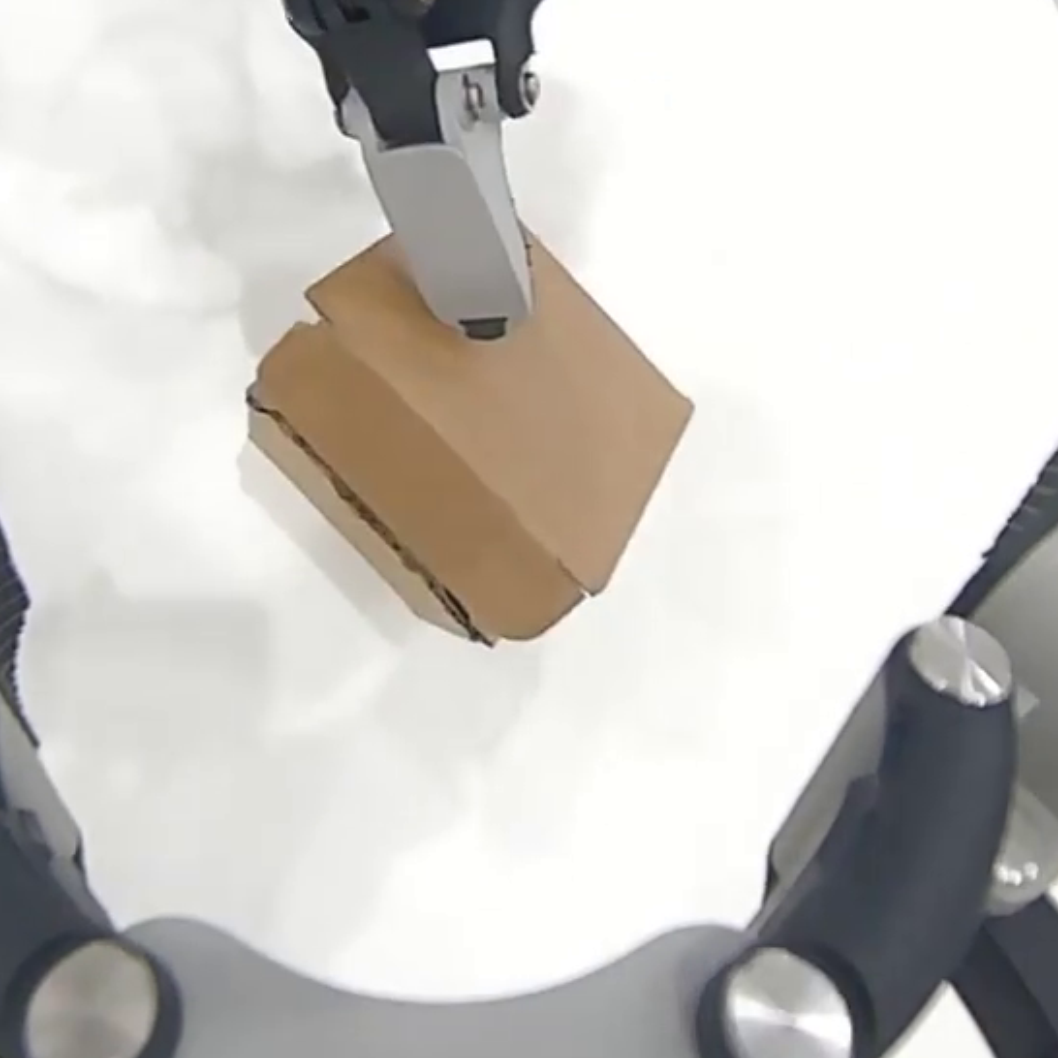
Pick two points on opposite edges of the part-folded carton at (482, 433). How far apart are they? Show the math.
True size ≈ 8.2 cm
Opposite edges: (330, 271), (613, 572)
Size in the image = √((613 - 330)² + (572 - 271)²) = 413 px
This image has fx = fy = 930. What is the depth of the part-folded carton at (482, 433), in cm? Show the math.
Distance from the camera = focal length × true size / size in the image = 930 × 8.2 / 413 = 18.5 cm
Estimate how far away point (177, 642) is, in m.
0.281
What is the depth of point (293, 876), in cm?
27.7
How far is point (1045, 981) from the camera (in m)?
0.076
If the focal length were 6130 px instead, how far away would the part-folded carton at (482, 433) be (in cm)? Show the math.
Distance from the camera = focal length × true size / size in the image = 6130 × 8.2 / 413 = 121.7 cm
